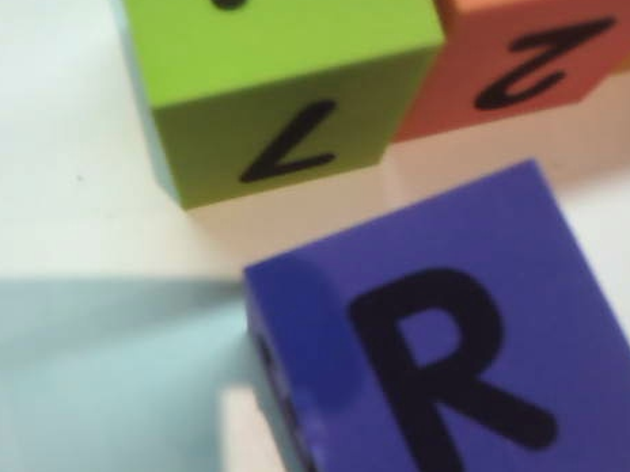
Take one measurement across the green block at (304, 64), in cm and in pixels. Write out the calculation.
True span ≈ 4.9 cm
Opposite edges: (148, 101), (441, 33)
Apparent span = sqrt((441 - 148)^2 + (101 - 33)^2) = 301 px
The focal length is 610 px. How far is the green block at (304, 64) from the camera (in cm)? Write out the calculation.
Depth = focal length * true span / apparent span = 610 * 4.9 / 301 = 9.9 cm
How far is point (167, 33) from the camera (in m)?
0.099
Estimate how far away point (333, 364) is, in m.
0.091
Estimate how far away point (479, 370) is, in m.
0.092
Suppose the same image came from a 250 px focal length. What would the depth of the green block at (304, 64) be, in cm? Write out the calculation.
Depth = focal length * true span / apparent span = 250 * 4.9 / 301 = 4.1 cm
